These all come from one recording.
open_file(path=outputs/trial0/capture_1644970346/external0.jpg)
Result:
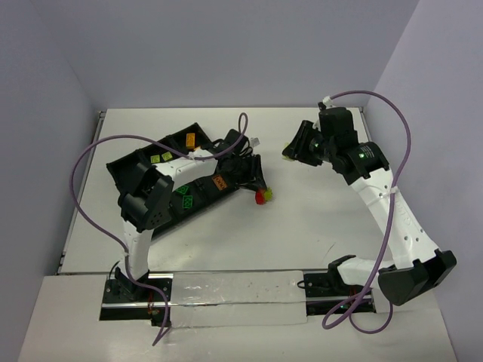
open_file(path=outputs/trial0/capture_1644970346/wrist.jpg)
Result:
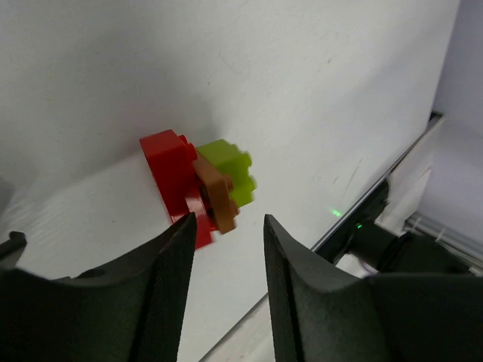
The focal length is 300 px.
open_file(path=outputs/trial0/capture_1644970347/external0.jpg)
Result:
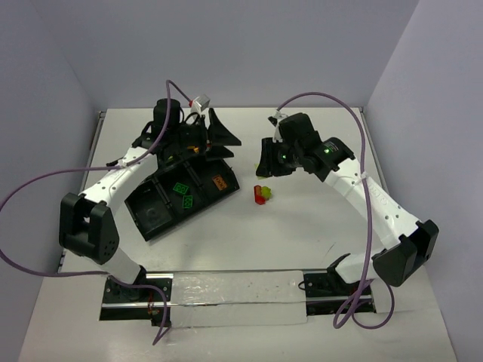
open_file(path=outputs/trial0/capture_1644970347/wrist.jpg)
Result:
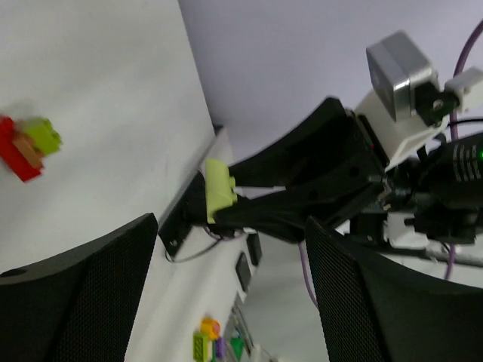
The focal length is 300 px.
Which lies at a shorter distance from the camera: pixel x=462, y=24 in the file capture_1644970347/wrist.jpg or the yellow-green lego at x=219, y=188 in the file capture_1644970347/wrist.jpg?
the yellow-green lego at x=219, y=188 in the file capture_1644970347/wrist.jpg
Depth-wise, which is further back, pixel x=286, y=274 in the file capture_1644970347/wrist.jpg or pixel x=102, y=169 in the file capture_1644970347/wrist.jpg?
pixel x=286, y=274 in the file capture_1644970347/wrist.jpg
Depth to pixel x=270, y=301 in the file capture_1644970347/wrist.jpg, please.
59.3 in
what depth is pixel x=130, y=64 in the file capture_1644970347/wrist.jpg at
18.7 in
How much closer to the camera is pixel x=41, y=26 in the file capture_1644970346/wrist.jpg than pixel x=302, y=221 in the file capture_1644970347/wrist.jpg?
4.5 in
